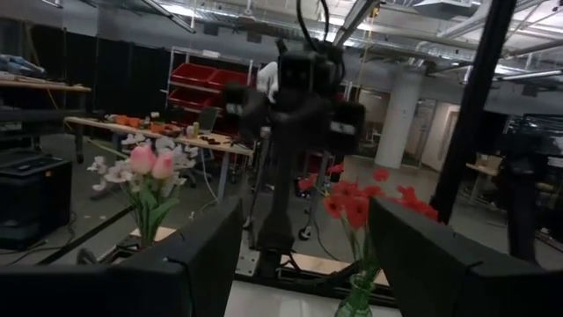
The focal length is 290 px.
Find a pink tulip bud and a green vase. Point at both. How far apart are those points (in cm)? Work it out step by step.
Pink tulip bud: pixel (143, 158), depth ≈ 44.0 cm
Green vase: pixel (354, 304), depth ≈ 54.0 cm
Gap across the image ≈ 44.9 cm
Depth gap = 54.0 − 44.0 = 10.0 cm
Straight-line distance = √(gap across the image² + depth gap²) = √(44.9² + 10.0²) = 46.0 cm
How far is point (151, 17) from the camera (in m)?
4.619
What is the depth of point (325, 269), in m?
0.791
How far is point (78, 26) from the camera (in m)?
4.397
